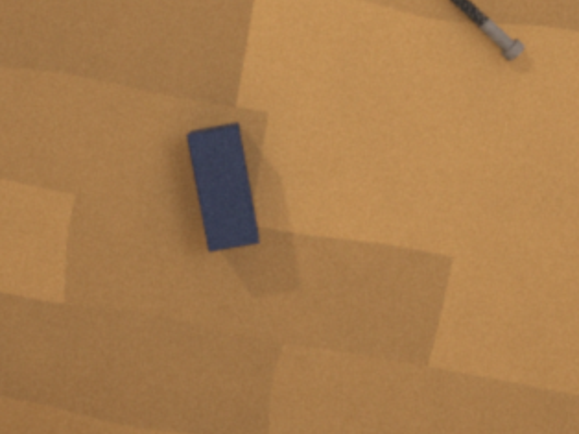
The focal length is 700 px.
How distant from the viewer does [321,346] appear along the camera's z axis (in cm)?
34.0

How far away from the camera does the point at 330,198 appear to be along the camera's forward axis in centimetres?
32.7

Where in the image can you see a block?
(224, 187)

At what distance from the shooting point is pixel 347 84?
1.042 ft

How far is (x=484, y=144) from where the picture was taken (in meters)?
0.327

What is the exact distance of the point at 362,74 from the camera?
0.317 metres

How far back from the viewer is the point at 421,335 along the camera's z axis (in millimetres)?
342

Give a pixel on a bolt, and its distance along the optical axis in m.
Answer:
[485, 24], 0.310 m

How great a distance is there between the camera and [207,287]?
1.086 feet
